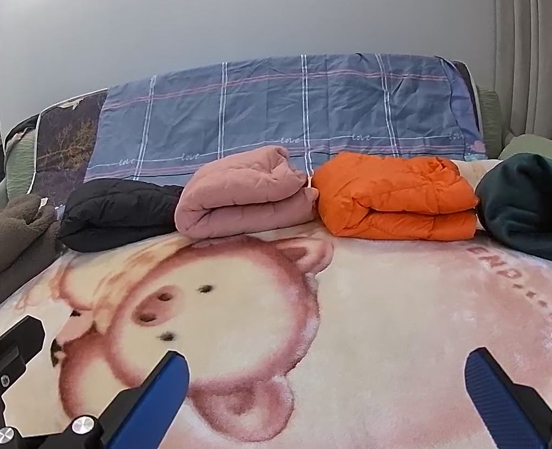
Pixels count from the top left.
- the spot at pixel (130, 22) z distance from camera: 126 centimetres
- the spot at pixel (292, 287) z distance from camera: 40 centimetres
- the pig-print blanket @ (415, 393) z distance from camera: 24 centimetres
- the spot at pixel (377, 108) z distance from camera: 117 centimetres
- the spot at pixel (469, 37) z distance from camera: 123 centimetres
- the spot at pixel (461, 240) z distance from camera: 43 centimetres
